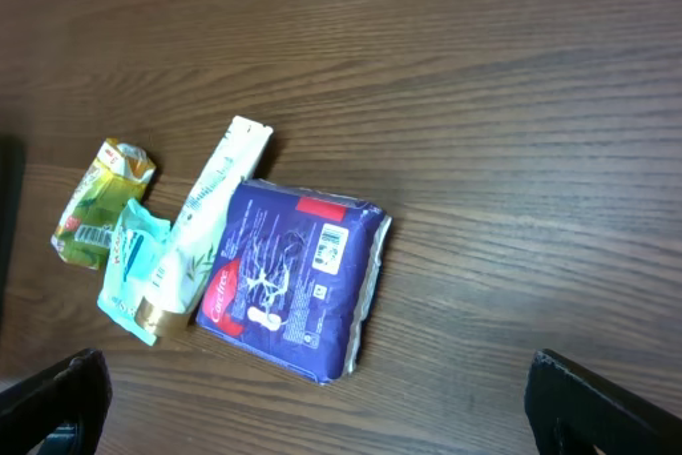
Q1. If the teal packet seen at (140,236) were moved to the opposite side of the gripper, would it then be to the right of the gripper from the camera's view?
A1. Yes

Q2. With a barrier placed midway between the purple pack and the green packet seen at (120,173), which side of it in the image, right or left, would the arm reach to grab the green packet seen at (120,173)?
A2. Left

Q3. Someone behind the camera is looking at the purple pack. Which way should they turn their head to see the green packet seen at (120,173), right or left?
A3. Left

